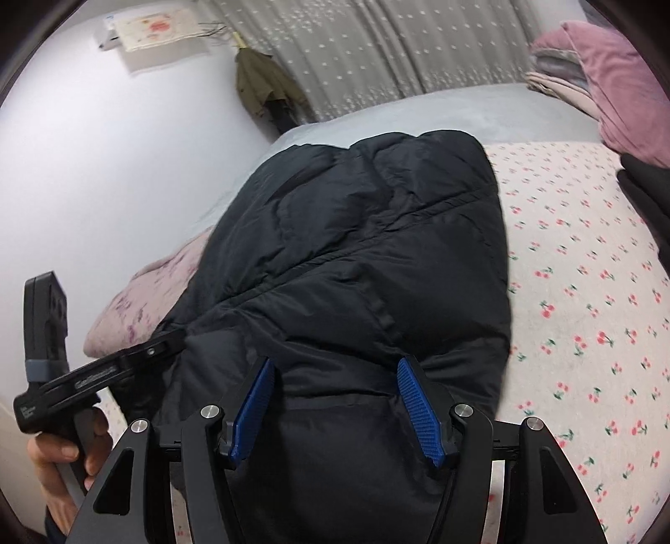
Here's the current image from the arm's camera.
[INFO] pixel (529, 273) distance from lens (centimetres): 20.0
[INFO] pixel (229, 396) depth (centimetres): 8.2
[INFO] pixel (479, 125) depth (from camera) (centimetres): 47.6
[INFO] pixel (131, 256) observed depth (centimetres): 109.5
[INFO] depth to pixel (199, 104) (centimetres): 135.2
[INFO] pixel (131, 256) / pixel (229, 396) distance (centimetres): 151.4
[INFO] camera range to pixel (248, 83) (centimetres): 152.7
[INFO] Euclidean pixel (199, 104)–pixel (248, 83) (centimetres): 48.0
